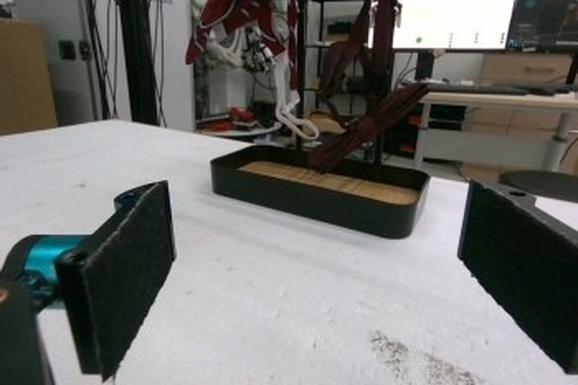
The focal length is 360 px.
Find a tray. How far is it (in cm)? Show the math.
Pixel: (317, 197)
Edges: (212, 171), (419, 207)
Size in pixels = √((419 − 212)² + (207 − 171)²) = 210 px
Real size ≈ 18.6 cm
Distance = focal length × real size ÷ size in pixels = 360 × 18.6 ÷ 210 = 31.9 cm
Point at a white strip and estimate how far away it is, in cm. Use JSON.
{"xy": [281, 90], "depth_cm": 35.2}
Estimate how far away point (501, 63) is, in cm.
212.5
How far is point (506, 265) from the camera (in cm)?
8.1
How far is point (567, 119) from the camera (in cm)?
151.0
